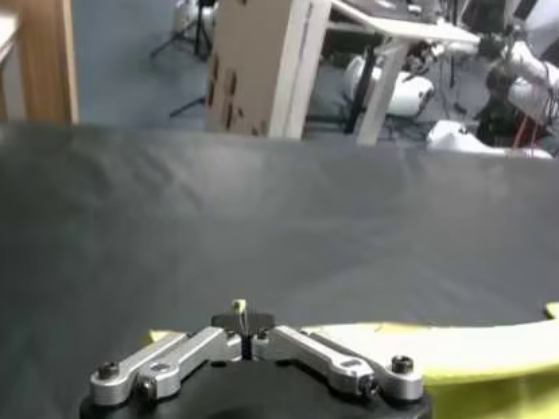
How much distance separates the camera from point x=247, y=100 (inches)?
58.0 inches.

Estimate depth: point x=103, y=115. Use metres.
2.365 metres or so.

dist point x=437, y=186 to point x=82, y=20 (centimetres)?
391.3 centimetres or so.

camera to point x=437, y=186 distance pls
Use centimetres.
I'd estimate 61.1 centimetres.

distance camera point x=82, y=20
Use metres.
It's 3.633 metres away.

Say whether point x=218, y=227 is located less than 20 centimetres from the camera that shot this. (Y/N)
N

